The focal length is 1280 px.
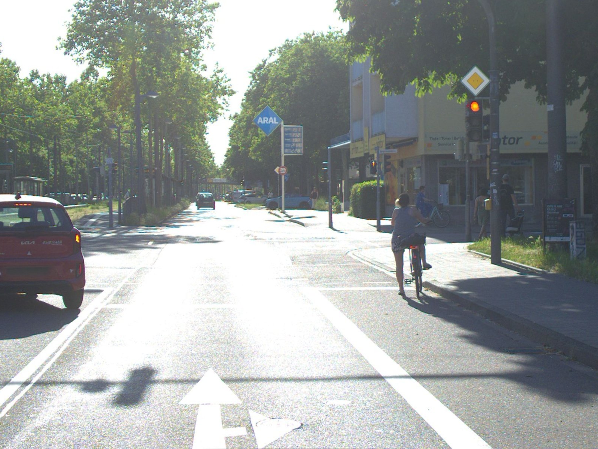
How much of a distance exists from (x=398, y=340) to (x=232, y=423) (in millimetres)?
5230

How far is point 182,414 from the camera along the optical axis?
9031mm

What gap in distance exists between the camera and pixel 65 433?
8.36m

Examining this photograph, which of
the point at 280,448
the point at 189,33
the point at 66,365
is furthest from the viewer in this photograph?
the point at 189,33

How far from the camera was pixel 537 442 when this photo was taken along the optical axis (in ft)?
26.8

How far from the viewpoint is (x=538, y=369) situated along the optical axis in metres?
11.5

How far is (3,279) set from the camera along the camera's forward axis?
52.6ft

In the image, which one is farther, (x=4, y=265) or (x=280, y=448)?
(x=4, y=265)

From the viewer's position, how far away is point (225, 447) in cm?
789

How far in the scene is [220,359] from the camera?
11977 millimetres

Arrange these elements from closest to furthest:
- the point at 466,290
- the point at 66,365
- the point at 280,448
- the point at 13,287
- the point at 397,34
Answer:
the point at 280,448, the point at 66,365, the point at 13,287, the point at 466,290, the point at 397,34

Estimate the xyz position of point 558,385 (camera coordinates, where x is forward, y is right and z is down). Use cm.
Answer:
(1054, 214, 132)

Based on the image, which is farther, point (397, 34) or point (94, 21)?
point (94, 21)

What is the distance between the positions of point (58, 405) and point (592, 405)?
13.0ft

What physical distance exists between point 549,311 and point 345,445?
797 cm

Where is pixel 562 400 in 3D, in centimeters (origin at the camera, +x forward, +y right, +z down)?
(975, 201, 133)

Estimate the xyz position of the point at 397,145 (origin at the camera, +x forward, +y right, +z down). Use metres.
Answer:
(53.08, 4.10, -3.25)

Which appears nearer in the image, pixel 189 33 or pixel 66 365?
pixel 66 365

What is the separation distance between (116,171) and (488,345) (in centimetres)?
4459

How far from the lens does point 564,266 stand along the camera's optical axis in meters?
21.9

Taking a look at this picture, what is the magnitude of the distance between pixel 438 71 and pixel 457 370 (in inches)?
751

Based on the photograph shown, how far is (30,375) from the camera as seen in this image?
1079 centimetres

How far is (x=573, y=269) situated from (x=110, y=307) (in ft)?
26.7
